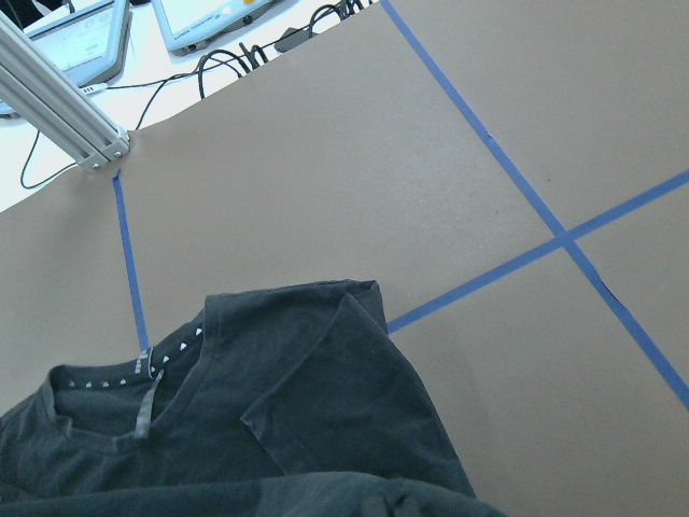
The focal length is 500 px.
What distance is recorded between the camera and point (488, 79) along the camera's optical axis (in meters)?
0.522

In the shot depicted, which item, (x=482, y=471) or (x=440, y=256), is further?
(x=440, y=256)

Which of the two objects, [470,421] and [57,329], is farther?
[57,329]

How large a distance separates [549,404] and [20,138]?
1009 mm

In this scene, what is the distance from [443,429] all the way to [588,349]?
0.125 meters

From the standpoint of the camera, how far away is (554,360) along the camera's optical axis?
378 millimetres

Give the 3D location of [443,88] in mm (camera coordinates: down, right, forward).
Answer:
(-181, 104, 535)

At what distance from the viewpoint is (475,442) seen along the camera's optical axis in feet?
1.214

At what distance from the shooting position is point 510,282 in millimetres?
416

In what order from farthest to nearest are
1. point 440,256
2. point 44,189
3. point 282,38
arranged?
point 282,38 → point 44,189 → point 440,256

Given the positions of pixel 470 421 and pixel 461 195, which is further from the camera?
pixel 461 195

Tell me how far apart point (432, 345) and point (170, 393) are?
0.247 meters

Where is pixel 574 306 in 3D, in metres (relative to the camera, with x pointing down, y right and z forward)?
(0.039, 0.180, 0.391)

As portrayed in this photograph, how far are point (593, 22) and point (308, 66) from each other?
1.053ft

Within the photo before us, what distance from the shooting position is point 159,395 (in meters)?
0.465

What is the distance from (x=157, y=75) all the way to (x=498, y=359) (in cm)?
78.8

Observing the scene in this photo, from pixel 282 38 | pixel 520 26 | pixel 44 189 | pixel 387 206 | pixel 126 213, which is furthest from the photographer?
pixel 282 38

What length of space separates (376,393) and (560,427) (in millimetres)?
137

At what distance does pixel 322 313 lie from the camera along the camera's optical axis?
1.457 ft

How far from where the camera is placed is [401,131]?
0.526 m

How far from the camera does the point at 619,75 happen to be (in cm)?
47.4

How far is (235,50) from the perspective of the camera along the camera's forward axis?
0.852 meters

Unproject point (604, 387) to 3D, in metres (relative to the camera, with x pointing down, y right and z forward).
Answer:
(0.094, 0.187, 0.360)
